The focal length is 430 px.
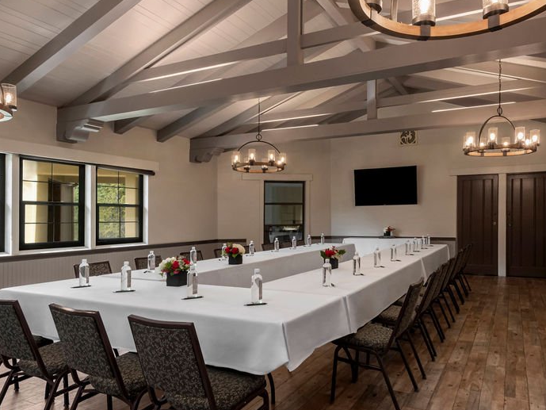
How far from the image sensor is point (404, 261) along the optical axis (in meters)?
4.95

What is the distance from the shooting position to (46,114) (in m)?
6.40

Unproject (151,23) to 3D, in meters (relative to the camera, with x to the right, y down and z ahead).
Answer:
(-1.38, -2.09, 5.23)

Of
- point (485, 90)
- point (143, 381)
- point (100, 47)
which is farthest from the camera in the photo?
point (485, 90)

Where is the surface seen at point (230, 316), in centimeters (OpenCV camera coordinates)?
(-23, 63, 241)

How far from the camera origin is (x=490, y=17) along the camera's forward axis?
7.19 ft

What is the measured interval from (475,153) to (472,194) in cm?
321

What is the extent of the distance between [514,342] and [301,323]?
9.53 feet

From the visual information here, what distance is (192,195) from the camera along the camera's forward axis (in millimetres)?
9160

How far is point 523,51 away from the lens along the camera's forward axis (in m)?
3.54

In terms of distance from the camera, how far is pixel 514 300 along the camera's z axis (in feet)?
20.0

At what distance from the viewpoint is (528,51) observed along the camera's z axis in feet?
11.5

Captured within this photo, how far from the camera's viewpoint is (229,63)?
5976 mm

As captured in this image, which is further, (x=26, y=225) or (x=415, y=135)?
(x=415, y=135)

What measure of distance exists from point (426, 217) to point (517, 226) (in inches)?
73.8

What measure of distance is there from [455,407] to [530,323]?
2733 millimetres

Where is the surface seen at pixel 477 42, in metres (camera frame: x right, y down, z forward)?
(1.76, -1.40, 3.61)

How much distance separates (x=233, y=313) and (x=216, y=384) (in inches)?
16.2

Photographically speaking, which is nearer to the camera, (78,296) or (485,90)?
(78,296)

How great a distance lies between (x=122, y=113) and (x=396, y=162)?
247 inches

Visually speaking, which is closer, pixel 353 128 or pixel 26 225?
pixel 26 225

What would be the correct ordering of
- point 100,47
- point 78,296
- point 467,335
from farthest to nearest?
point 100,47 → point 467,335 → point 78,296

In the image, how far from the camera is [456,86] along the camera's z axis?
8439mm
